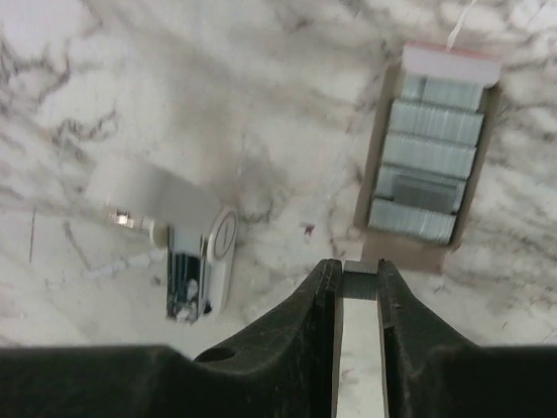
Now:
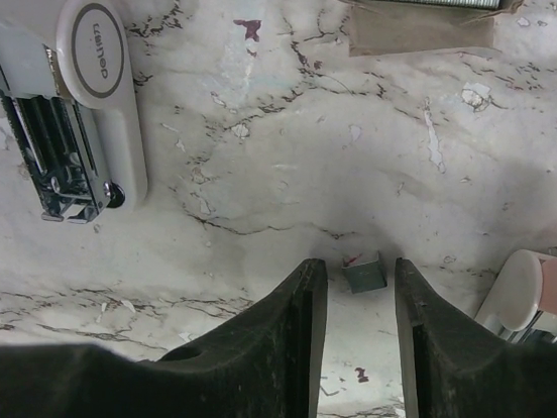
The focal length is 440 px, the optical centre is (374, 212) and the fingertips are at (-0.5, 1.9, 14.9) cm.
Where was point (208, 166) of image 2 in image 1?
[266, 296]
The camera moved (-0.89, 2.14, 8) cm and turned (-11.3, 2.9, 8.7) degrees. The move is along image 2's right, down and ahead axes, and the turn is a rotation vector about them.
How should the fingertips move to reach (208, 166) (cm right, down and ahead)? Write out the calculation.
Same point in image 1: (266, 296)
Lens distortion: small
With the camera's turn undone = (266, 296) rotated by (11.3, -2.9, -8.7) degrees = (252, 226)
Parallax in y = 226 - 166 = 60 px
Pixels from centre = 226 - 212 = 14 px
Depth = (focal length * move down - pixels from centre * move ahead) / parallax = (440 * 2.14 - 14 * 8) / 60 = (941.6 - 112) / 60 = 829.6 / 60 = 13.8 cm
Right of the camera = (x - centre x) * depth / focal length = (208 - 374) * 13.8 / 440 = -5.2 cm
Down from the camera = (y - centre y) * depth / focal length = (166 - 212) * 13.8 / 440 = -1.4 cm
Offset = (right, down, depth) - fingertips = (-5.2, -1.4, 13.8) - (-0.5, 1.9, 14.9) = (-4.7, -3.3, -1.1) cm
Would closing now pinch that exact spot? no
